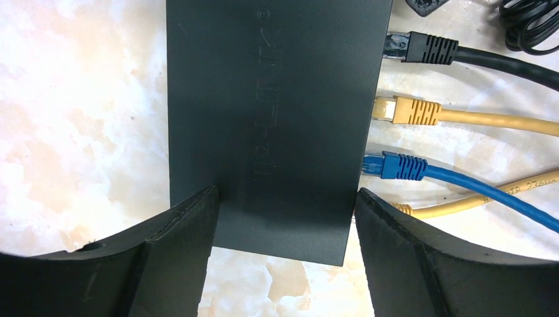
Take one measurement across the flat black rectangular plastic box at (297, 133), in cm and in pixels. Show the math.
Actual size ≈ 9.9 cm
Endpoints: (169, 133), (368, 133)
Size in pixels = 368 − 169 = 199 px
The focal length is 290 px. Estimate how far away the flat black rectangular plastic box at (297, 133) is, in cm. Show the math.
Distance from the camera = focal length × actual size ÷ size in pixels = 290 × 9.9 ÷ 199 = 14.4 cm
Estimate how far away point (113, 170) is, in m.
0.185
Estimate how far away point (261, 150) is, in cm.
14.2
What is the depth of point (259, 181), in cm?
14.7
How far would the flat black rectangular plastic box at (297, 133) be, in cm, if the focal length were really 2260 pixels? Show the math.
Distance from the camera = focal length × actual size ÷ size in pixels = 2260 × 9.9 ÷ 199 = 112.4 cm
